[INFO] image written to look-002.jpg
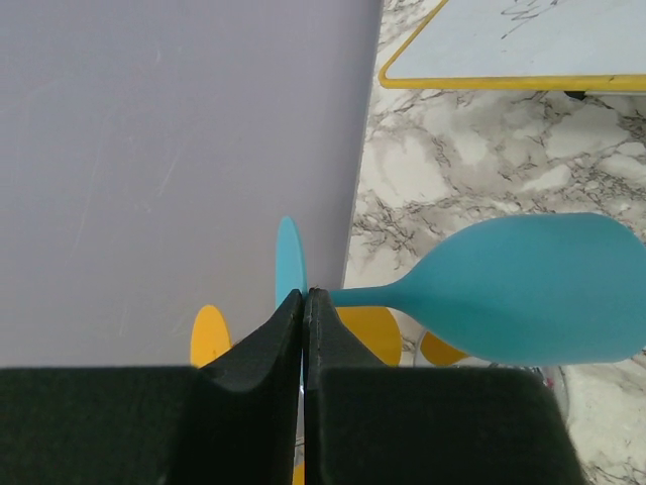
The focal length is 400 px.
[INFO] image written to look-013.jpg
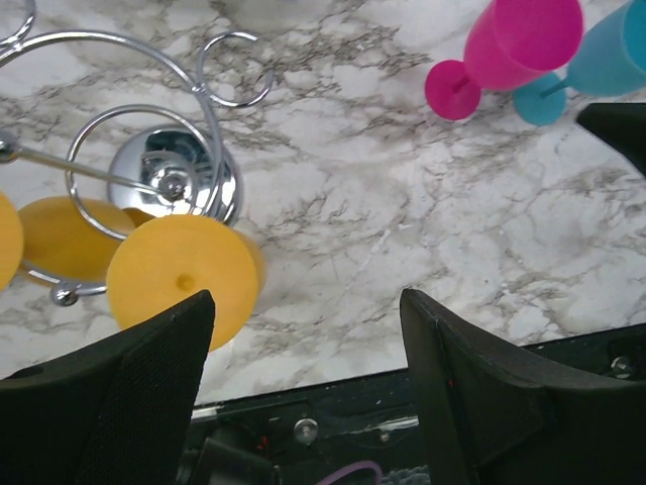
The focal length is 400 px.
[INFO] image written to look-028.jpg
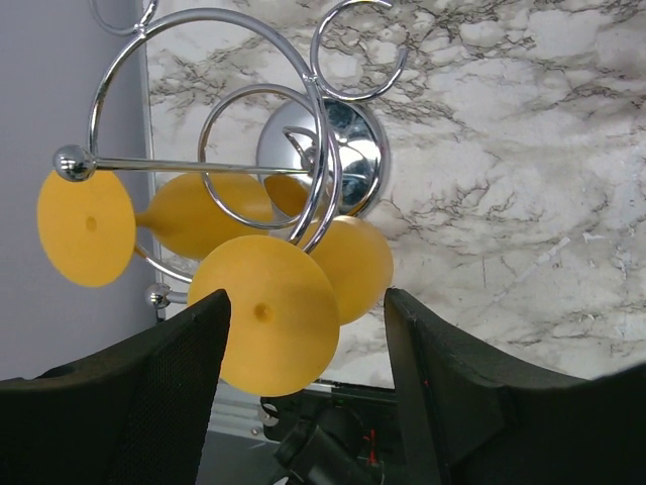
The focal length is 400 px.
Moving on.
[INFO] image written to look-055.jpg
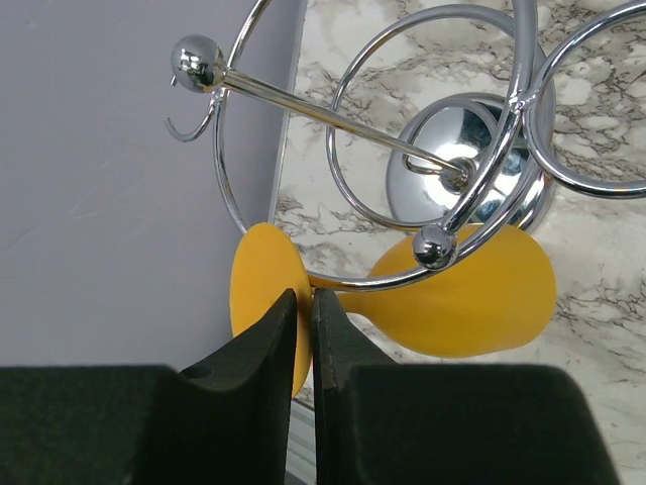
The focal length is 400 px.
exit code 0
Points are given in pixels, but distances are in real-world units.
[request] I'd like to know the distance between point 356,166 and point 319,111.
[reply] 11.2 inches.
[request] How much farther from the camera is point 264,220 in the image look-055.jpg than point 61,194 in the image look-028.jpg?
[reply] 11.6 inches.
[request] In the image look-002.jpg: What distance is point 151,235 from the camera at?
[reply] 16.9 inches.
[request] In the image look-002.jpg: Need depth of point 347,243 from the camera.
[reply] 22.9 inches.
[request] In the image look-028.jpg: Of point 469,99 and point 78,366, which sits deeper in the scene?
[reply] Point 469,99.
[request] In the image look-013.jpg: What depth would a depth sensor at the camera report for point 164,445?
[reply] 3.9 inches.
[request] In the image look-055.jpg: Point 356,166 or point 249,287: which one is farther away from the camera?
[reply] Point 356,166.
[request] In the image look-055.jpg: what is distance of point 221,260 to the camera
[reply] 19.4 inches.
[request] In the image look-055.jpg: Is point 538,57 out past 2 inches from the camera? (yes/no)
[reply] Yes.
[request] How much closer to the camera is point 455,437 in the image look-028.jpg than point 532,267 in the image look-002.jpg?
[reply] 4.0 inches.
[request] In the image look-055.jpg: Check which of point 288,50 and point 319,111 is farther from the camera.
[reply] Point 288,50.
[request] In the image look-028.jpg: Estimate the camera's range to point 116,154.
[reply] 19.4 inches.
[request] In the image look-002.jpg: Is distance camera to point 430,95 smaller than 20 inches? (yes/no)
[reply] Yes.
